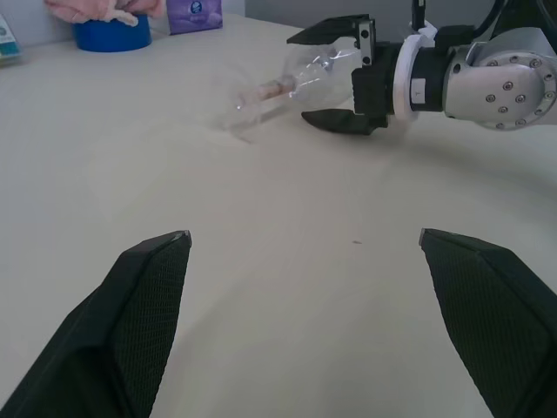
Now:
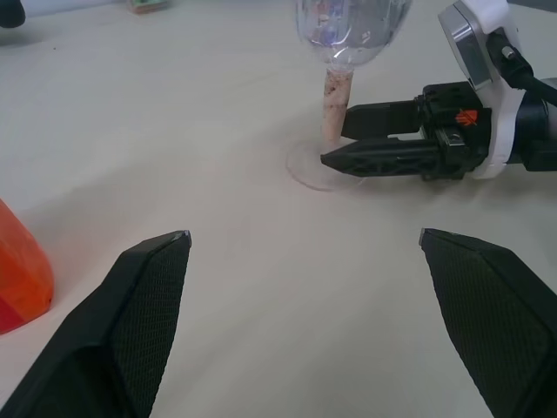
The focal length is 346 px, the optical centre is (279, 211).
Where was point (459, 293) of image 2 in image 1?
on the gripper
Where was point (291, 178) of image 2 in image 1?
hidden
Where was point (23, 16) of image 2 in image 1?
out of view
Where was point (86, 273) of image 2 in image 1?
out of view
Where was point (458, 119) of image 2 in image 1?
moved
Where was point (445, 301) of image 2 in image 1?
on the gripper
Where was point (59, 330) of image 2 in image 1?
on the gripper
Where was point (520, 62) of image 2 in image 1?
moved
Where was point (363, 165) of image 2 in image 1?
moved
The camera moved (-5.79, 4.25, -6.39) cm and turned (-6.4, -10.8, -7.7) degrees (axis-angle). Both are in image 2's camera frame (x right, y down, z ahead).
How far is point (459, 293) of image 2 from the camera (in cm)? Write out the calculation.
Match in image 1: it moves with the camera, so can't triangulate
Depth by eye: about 8.2 cm
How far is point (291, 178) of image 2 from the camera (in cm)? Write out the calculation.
Match in image 1: hidden, so can't triangulate
Depth by eye: about 25.9 cm
